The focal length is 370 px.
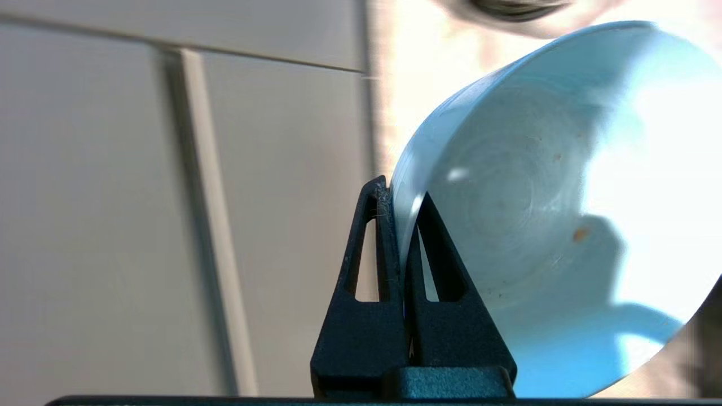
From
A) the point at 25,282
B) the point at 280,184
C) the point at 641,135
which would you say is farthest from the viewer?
the point at 280,184

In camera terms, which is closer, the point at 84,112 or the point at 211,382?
the point at 84,112

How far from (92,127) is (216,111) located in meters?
0.111

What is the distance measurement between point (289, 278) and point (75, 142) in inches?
10.79

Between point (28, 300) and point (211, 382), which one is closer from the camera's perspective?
point (28, 300)

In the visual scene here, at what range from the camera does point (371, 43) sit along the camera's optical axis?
0.648 m

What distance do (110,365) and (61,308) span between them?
0.060 m

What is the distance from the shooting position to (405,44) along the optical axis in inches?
24.59

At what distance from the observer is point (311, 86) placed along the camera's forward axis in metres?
0.483

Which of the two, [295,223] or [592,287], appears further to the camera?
[295,223]

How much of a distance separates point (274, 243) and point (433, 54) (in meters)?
0.409

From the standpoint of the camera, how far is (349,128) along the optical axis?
1.930ft

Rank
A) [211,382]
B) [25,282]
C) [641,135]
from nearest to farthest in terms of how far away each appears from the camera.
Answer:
[641,135], [25,282], [211,382]

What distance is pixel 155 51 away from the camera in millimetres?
281

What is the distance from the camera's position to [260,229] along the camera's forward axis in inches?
15.91

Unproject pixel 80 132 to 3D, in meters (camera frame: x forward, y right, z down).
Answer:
(0.237, -0.183, -0.050)

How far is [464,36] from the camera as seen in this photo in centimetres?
57.9

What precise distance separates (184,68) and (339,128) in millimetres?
278

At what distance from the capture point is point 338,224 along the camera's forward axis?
0.567 meters

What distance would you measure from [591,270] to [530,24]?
48.5cm

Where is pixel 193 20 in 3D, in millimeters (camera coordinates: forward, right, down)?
(310, -143, -161)

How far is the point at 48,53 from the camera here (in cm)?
21.9

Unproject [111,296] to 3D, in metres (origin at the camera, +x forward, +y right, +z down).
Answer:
(0.263, -0.180, 0.064)
